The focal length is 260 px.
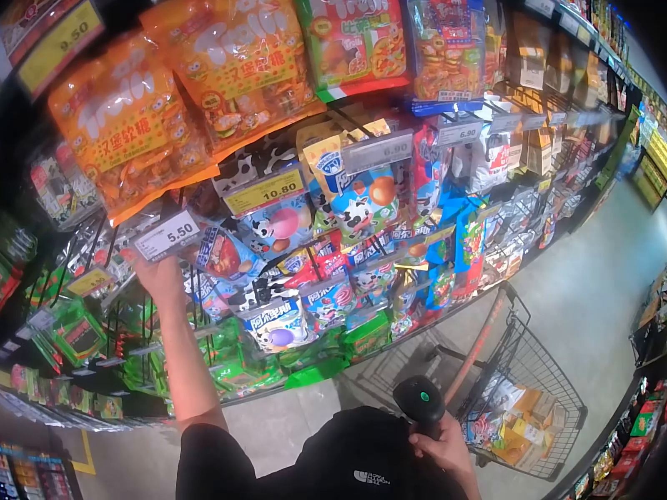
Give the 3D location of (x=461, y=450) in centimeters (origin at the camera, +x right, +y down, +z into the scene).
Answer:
(20.4, 29.1, 26.2)

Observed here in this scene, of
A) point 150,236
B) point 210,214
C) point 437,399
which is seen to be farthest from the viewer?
point 210,214

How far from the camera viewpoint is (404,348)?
1.354 metres

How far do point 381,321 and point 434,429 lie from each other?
79.4cm

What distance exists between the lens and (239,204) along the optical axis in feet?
0.952

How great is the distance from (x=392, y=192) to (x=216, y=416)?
52.2cm

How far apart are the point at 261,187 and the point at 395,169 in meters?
0.314

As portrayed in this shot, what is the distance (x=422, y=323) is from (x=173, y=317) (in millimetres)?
1195

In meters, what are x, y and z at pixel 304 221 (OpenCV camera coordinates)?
(-0.057, -0.055, 0.501)

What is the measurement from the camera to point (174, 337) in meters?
0.306

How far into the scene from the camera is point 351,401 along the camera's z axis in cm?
121.0

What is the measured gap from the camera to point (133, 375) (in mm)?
724

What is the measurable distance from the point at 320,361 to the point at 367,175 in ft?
2.946

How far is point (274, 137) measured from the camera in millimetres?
445

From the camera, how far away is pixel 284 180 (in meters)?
0.289

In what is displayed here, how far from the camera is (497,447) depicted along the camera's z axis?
0.587 meters

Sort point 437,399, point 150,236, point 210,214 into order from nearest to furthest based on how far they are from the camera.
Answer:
point 150,236 → point 437,399 → point 210,214

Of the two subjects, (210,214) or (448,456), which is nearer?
(448,456)

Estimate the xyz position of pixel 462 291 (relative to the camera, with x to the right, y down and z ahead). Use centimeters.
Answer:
(58.9, 17.8, 105.2)

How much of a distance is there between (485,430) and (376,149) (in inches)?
39.14

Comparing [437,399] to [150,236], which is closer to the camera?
[150,236]

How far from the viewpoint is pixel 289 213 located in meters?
0.468
